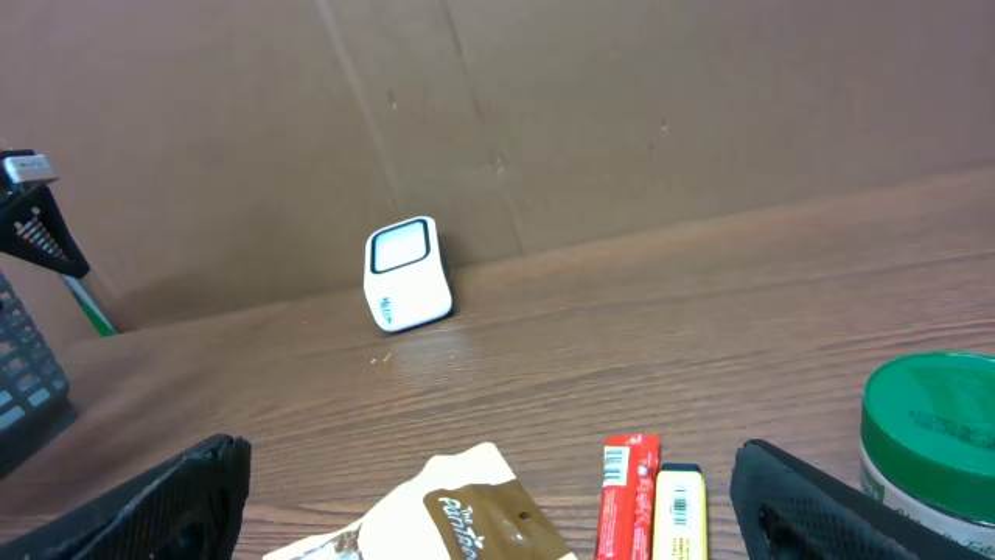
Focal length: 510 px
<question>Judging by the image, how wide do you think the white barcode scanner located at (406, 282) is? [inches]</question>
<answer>3.5 in</answer>
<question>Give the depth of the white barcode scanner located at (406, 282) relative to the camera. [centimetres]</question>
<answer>53.7 cm</answer>
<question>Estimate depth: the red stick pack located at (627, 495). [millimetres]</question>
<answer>278 mm</answer>
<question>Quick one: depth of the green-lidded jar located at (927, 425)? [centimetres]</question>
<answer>17.9 cm</answer>
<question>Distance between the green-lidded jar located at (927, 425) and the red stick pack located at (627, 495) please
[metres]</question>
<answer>0.145 m</answer>
